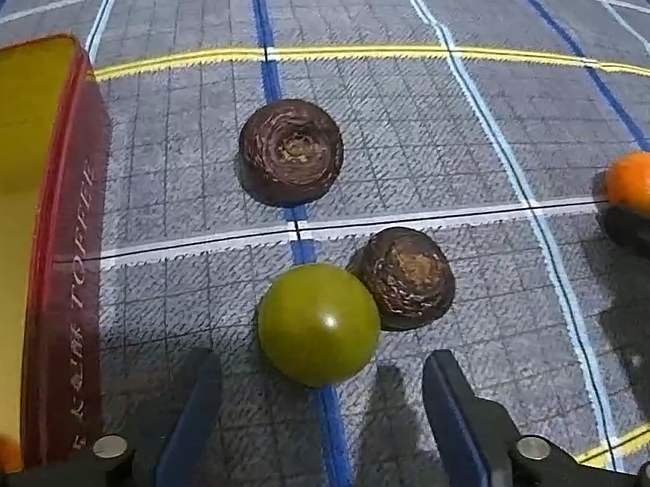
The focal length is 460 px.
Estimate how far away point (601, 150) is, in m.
0.213
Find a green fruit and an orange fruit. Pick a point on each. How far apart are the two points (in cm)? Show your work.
Green fruit: at (316, 317), depth: about 12.2 cm
Orange fruit: at (642, 183), depth: about 16.7 cm
Offset across the image: about 15.3 cm
Depth offset = 16.7 - 12.2 = 4.5 cm
Distance = sqrt(offset across the image^2 + depth offset^2) = sqrt(15.3^2 + 4.5^2) = 15.9 cm
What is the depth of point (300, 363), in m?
0.123
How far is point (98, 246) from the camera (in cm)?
16.1
